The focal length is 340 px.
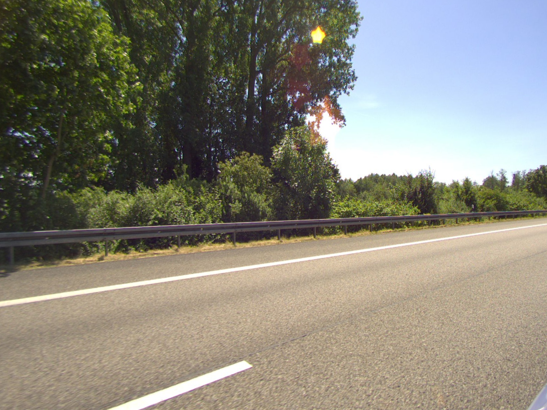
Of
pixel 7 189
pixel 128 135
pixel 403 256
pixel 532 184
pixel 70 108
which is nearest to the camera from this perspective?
pixel 403 256

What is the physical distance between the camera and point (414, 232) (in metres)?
15.7

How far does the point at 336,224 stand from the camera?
56.2ft

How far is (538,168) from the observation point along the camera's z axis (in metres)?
48.7

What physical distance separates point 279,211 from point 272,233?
1206 millimetres

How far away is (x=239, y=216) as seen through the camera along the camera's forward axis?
14.7m

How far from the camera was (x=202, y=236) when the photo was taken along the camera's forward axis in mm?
13296

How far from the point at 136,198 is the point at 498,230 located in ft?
54.8

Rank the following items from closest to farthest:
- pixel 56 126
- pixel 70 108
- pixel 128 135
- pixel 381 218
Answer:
pixel 70 108
pixel 56 126
pixel 381 218
pixel 128 135

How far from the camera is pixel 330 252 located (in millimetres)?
10012

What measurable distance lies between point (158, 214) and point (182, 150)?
869 inches

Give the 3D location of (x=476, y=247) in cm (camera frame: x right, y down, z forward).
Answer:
(645, 131, 1062)

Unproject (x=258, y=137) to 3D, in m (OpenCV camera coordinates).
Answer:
(-1.56, -7.04, 37.10)

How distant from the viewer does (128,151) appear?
89.2 ft

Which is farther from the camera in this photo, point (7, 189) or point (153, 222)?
point (153, 222)

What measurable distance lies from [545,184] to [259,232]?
52.1 metres

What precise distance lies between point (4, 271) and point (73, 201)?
14.2 feet

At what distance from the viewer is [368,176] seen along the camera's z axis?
23610 millimetres

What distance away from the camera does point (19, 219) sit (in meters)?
9.95

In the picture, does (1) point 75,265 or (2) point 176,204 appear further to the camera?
(2) point 176,204

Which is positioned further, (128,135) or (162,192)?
(128,135)

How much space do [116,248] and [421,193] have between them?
20.8 metres

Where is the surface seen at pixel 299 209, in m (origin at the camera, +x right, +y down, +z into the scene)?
(1.31, 0.22, 17.29)
